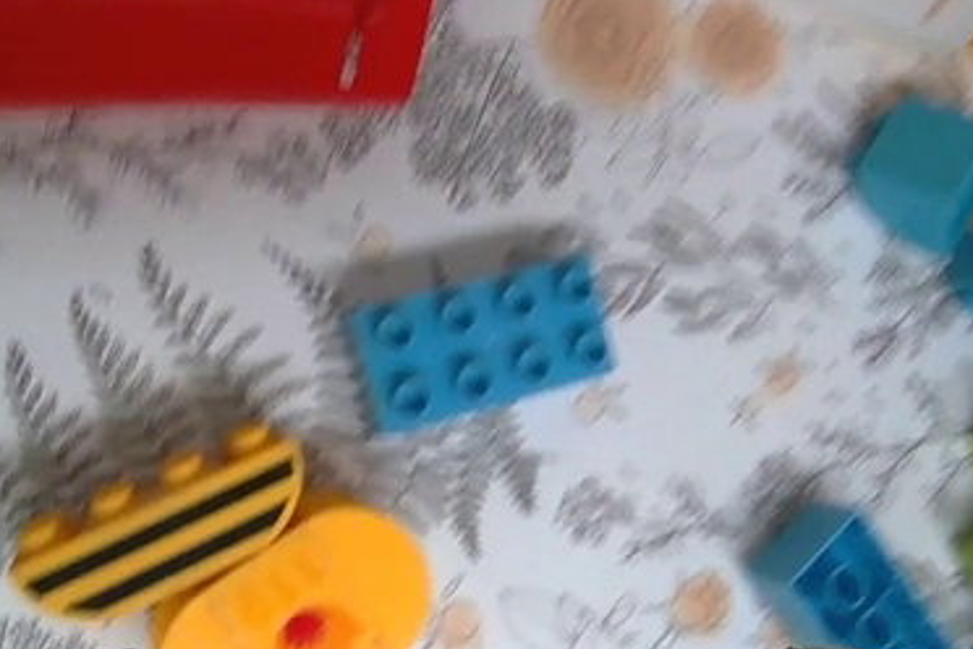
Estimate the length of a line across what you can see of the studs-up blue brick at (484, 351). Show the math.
Physical span: about 3.1 cm
Opposite edges: (467, 284), (498, 405)
Span in pixels = sqrt((498 - 467)^2 + (405 - 284)^2) = 125 px
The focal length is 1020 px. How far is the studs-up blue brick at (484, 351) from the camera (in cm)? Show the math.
Distance = focal length * physical span / span in pixels = 1020 * 3.1 / 125 = 25.3 cm
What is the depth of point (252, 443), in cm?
22.3
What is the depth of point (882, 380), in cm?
31.1
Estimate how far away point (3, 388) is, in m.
0.232
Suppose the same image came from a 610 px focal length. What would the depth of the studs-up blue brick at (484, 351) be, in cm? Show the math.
Distance = focal length * physical span / span in pixels = 610 * 3.1 / 125 = 15.1 cm
